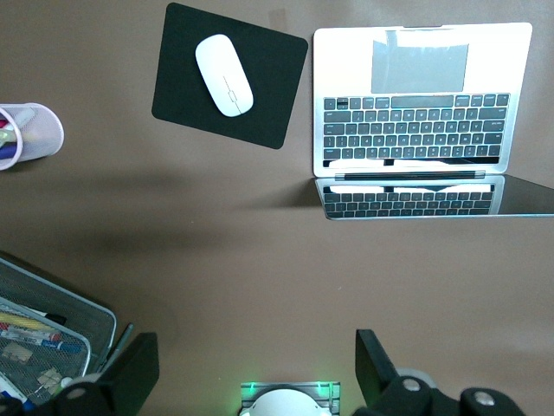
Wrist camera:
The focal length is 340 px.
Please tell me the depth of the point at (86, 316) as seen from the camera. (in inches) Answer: Roughly 22.4in.
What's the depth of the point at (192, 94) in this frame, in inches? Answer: Roughly 19.7in.
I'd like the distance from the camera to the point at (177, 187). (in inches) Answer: Roughly 21.4in.
